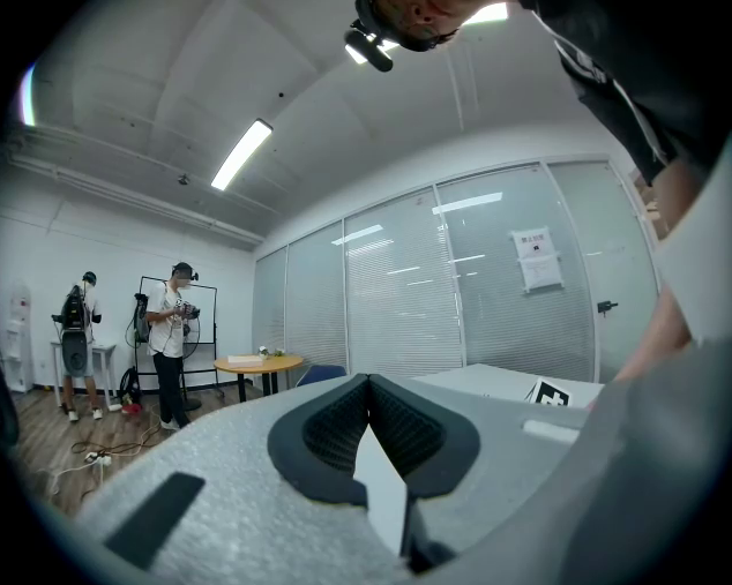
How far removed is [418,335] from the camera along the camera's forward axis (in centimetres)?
142.0

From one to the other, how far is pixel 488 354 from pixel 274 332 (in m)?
2.657

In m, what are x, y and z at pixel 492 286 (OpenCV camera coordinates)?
(0.980, -0.043, 1.178)

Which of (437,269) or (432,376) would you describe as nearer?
(432,376)

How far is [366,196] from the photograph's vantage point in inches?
74.73

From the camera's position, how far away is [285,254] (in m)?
2.527

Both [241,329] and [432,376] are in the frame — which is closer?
[432,376]

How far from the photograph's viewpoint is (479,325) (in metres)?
1.191

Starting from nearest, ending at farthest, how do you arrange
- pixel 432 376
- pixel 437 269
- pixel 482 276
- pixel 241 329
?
pixel 432 376 < pixel 482 276 < pixel 437 269 < pixel 241 329

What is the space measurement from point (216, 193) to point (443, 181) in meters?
3.563

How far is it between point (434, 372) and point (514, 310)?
2.586 ft

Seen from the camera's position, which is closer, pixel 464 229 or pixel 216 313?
pixel 464 229

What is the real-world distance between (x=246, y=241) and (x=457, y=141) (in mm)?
3571

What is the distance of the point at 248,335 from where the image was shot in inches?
109.80

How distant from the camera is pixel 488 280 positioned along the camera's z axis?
47.10 inches

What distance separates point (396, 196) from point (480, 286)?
1215mm

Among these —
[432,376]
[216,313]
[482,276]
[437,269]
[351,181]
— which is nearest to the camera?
[432,376]

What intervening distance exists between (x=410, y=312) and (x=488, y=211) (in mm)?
1122

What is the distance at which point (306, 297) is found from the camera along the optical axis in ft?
7.018

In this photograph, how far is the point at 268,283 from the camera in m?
2.678

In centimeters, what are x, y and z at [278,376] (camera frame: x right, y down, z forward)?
(-128.6, 124.9, 228.2)

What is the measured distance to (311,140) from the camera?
1.966 meters

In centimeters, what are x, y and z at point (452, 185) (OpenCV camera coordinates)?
(82.6, -103.4, 141.7)
